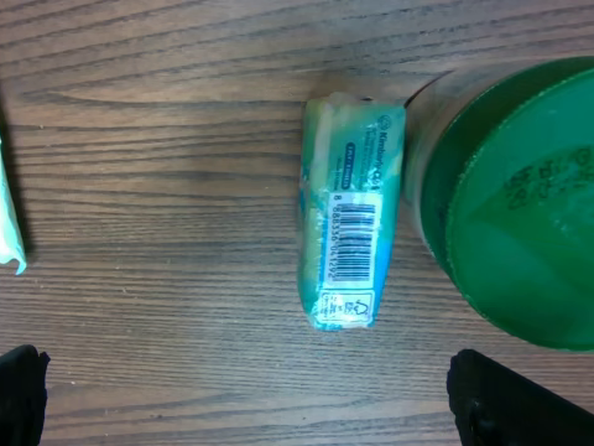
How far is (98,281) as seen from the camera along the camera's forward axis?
0.656ft

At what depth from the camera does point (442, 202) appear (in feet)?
0.32

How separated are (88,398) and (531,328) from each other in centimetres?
23.4

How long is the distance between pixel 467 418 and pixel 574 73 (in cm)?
7.4

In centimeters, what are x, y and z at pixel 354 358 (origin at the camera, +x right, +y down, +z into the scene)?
(2.9, 6.9, 20.7)

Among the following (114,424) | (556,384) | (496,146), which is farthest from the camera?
(114,424)

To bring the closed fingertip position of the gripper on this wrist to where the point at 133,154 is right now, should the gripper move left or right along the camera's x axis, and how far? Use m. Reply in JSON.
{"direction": "left", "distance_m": 0.065}

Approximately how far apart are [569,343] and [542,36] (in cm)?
11.6

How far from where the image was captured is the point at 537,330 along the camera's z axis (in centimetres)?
9.9

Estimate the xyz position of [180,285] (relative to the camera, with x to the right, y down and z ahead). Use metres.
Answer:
(-0.059, 0.032, 0.198)

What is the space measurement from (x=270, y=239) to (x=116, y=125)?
0.09 metres

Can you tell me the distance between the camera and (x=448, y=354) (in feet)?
0.67

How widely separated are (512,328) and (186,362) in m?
0.17

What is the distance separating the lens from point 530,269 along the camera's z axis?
97 millimetres

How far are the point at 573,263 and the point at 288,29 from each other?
123 mm

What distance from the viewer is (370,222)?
130mm

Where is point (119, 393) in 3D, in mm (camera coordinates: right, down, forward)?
(-103, 99, 224)

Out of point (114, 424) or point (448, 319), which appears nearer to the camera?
point (448, 319)

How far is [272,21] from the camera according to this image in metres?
0.16

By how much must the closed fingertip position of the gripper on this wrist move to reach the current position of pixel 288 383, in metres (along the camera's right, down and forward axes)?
(0.005, 0.051, 0.120)

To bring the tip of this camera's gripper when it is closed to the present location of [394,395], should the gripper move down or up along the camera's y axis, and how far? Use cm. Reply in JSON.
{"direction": "down", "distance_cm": 5.5}

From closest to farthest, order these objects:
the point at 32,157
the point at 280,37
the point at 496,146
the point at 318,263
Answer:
the point at 496,146
the point at 318,263
the point at 280,37
the point at 32,157

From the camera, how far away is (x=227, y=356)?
0.692 ft

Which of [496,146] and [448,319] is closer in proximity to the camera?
[496,146]

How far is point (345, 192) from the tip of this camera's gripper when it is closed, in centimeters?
5.9

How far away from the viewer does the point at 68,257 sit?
7.71 inches

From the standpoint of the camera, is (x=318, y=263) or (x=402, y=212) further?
(x=402, y=212)
